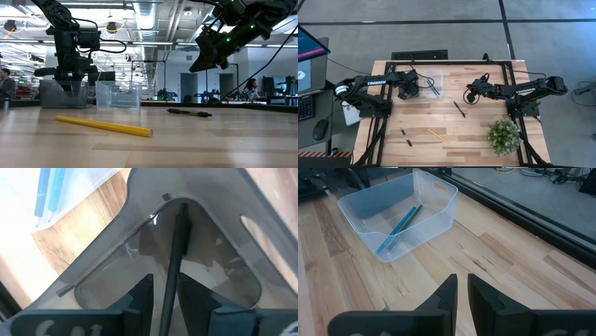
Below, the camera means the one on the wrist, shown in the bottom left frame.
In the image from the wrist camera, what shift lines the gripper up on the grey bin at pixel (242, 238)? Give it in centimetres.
right by 6.4 cm, up by 2.6 cm
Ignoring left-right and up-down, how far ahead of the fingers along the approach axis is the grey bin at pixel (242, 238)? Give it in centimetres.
around 2.2 cm
